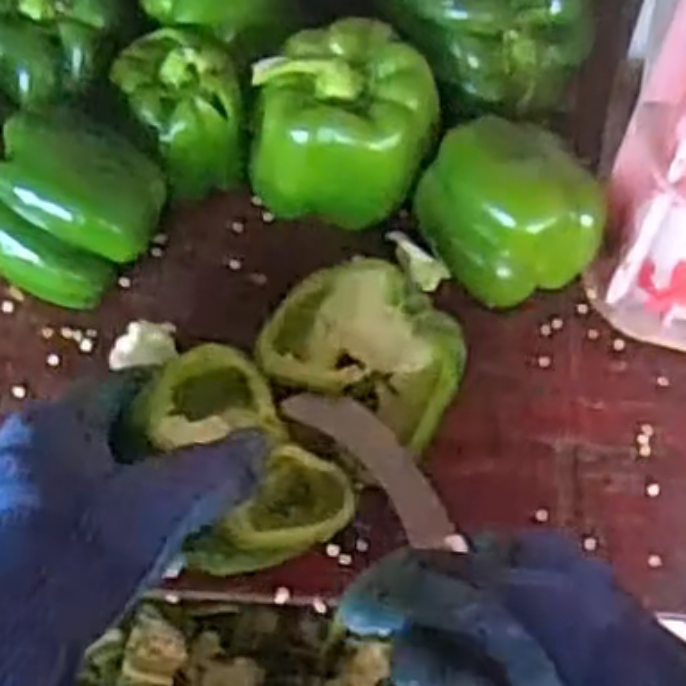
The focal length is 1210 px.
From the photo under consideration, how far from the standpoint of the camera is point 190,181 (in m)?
0.530

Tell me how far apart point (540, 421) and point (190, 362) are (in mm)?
150

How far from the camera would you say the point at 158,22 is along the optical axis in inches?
21.51

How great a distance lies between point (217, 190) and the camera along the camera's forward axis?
1.796 feet

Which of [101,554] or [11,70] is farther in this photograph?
[11,70]

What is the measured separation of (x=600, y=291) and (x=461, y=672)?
0.193 metres

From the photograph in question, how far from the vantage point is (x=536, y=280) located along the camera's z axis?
1.694 feet

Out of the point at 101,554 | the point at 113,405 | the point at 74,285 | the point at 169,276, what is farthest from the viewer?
the point at 169,276

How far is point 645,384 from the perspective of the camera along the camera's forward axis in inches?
20.76

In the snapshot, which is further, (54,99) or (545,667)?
(54,99)

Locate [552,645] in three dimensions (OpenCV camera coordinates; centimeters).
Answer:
(6.8, 9.9, 39.3)

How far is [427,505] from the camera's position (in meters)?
0.456

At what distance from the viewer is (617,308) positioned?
0.530 meters

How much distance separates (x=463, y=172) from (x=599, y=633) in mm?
206

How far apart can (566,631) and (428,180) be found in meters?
0.216

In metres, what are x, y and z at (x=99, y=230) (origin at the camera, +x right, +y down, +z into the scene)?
(-0.098, -0.045, 0.488)

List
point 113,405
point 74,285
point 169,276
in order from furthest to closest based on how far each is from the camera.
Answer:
point 169,276
point 74,285
point 113,405

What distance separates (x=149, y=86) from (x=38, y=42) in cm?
5.8

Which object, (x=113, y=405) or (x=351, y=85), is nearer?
(x=113, y=405)

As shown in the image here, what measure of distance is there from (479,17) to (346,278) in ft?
0.427

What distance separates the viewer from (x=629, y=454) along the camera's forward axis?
512 mm

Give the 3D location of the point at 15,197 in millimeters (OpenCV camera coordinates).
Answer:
(-129, -57, 477)

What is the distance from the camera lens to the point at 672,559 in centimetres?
49.2
